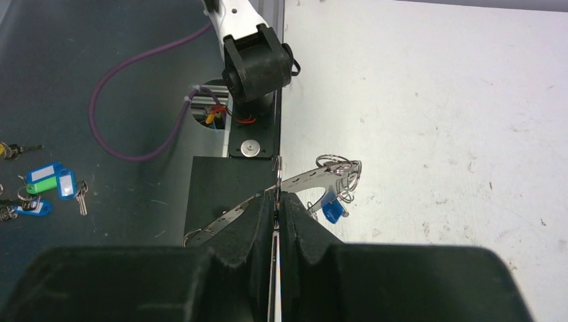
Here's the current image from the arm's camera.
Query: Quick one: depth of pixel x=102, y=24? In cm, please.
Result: The depth is 52.9 cm.
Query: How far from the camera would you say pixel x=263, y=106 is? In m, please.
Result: Looks like 0.452 m.
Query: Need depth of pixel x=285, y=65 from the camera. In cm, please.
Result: Roughly 36.0 cm.
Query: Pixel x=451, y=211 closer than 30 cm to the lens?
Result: No
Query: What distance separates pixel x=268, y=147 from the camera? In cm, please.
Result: It's 45.9 cm away.
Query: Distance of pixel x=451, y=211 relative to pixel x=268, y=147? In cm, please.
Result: Around 30.1 cm, point to point.
